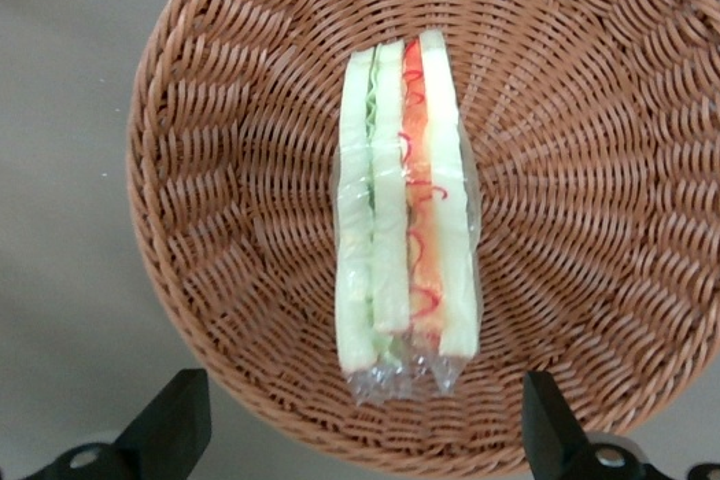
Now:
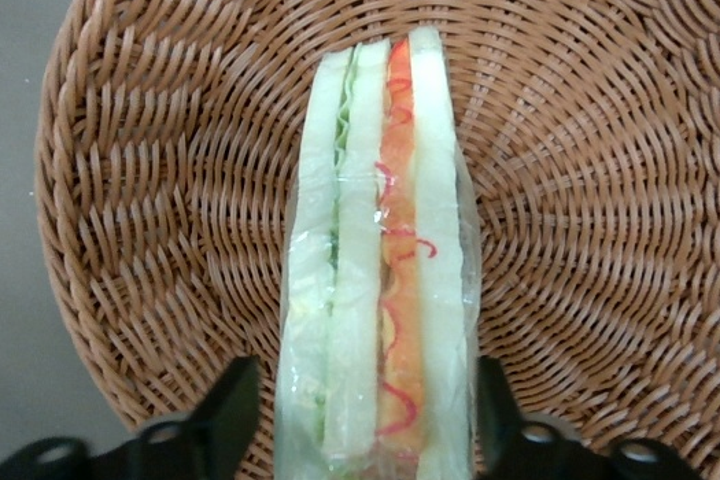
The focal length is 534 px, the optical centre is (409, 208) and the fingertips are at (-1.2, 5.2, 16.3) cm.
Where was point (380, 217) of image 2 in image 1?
[404, 172]
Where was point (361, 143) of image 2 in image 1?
[386, 119]
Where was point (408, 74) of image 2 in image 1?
[419, 67]
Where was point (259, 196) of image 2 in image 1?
[298, 169]
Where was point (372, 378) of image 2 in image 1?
[405, 281]
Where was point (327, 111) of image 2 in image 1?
[358, 96]
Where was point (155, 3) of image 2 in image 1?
[222, 16]
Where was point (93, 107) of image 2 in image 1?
[172, 98]
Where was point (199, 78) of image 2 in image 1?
[249, 75]
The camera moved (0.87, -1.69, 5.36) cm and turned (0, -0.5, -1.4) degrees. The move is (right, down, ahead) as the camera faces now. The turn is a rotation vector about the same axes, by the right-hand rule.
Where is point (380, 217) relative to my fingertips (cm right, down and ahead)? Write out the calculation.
Match in image 1: (404, 172)
Lens distortion: small
With the camera's turn undone = (404, 172) rotated by (0, 0.5, 1.4) degrees = (410, 172)
Disparity in y = 172 - 217 = -45 px
Pixels from centre = 172 - 208 = -36 px
Depth = (focal length · move down - pixels from centre · move ahead) / disparity = (534 · (-1.69) - (-36) · 5.36) / (-45) = (-902.46 - (-192.96)) / (-45) = -709.5 / (-45) = 15.8 cm
Right of the camera = (x - centre x) · depth / focal length = (380 - 409) · 15.8 / 534 = -0.9 cm
Down from the camera = (y - centre y) · depth / focal length = (217 - 208) · 15.8 / 534 = 0.3 cm
Offset = (right, down, depth) - fingertips = (-0.9, 0.3, 15.8) - (-1.2, 5.2, 16.3) = (0.3, -4.9, -0.5) cm
Between the fingers? no
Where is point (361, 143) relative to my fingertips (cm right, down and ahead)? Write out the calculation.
Match in image 1: (386, 119)
Lens distortion: small
With the camera's turn undone = (386, 119) rotated by (0, 0.5, 1.4) degrees = (393, 119)
Disparity in x = 393 - 361 = 32 px
Pixels from centre = 393 - 409 = -16 px
Depth = (focal length · move right - pixels from centre · move ahead) / disparity = (534 · 0.87 - (-16) · 5.36) / 32 = (464.58 - (-85.76)) / 32 = 550.34 / 32 = 17.2 cm
Right of the camera = (x - centre x) · depth / focal length = (361 - 409) · 17.2 / 534 = -1.5 cm
Down from the camera = (y - centre y) · depth / focal length = (143 - 208) · 17.2 / 534 = -2.1 cm
Offset = (right, down, depth) - fingertips = (-1.5, -2.1, 17.2) - (-1.2, 5.2, 16.3) = (-0.3, -7.3, 0.9) cm
Between the fingers? no
